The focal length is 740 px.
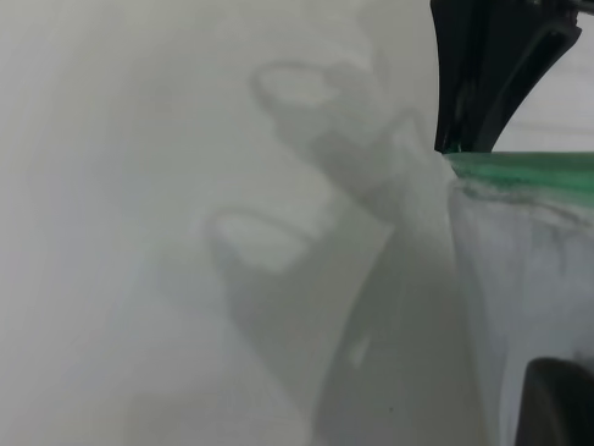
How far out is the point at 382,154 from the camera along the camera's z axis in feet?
1.408

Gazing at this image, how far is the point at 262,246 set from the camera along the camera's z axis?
38.1 cm

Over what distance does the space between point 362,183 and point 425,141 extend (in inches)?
2.08

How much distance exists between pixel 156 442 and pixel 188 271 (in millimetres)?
87

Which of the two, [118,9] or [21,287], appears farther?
[118,9]

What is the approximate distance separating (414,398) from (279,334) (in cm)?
6.9

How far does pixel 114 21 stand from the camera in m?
0.472

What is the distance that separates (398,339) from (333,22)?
0.749 ft

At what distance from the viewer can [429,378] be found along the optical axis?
0.347 meters

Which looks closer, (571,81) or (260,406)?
(260,406)

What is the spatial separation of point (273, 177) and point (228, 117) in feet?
0.164

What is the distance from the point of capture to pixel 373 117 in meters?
0.443

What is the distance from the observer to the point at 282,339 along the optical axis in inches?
13.78

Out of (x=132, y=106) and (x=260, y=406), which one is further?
(x=132, y=106)

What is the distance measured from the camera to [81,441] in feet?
1.011

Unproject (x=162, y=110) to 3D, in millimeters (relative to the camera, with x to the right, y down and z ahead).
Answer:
(-77, -64, 430)

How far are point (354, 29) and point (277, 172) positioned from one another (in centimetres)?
13.0

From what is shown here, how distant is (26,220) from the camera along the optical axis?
37.0cm

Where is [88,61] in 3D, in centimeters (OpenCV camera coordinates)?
(-12.3, -9.5, 44.6)

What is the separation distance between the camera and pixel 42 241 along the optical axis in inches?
14.34

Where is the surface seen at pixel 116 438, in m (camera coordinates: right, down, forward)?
(-0.075, 0.089, 0.311)
